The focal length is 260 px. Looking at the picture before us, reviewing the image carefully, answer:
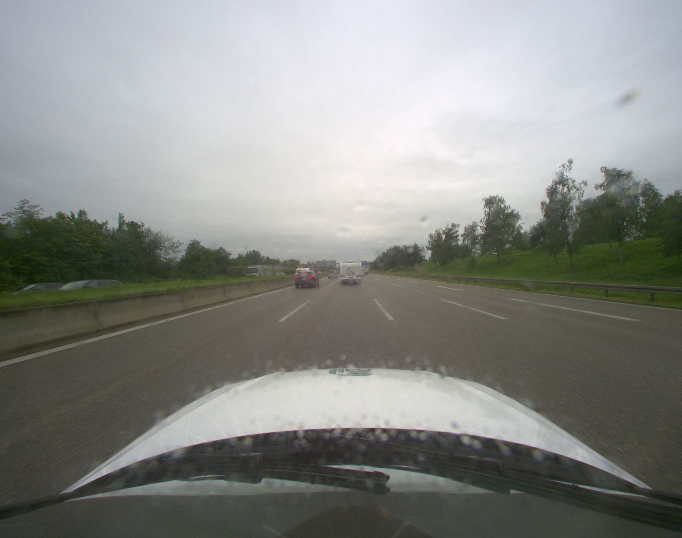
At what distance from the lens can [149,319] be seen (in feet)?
28.3

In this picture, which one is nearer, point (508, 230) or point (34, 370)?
point (34, 370)

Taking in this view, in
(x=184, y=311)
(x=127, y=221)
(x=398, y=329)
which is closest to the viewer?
(x=398, y=329)

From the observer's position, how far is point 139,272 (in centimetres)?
4648

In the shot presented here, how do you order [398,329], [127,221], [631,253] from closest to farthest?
[398,329]
[631,253]
[127,221]

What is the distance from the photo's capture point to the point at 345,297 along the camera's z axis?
51.1 ft

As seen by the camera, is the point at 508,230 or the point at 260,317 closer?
the point at 260,317

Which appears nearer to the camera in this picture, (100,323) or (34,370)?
(34,370)

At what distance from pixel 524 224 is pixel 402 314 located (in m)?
43.9

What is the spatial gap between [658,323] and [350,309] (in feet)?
29.4

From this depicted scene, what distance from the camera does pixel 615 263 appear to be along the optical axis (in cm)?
2531

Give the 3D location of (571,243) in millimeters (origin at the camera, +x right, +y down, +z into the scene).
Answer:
(24749, -2659, 27452)

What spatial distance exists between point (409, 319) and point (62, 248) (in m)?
47.5

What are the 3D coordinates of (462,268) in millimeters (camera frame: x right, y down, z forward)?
(26708, -27, 56453)

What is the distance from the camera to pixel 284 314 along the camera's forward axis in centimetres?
942

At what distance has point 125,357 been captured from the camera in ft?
15.7

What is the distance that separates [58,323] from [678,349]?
12.9m

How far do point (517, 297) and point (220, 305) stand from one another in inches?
599

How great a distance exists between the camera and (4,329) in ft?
17.2

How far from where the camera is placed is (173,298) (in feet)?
33.0

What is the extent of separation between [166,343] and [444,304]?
34.0ft

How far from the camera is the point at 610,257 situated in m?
26.7

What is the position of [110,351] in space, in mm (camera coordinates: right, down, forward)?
(-4483, 1597, 5213)
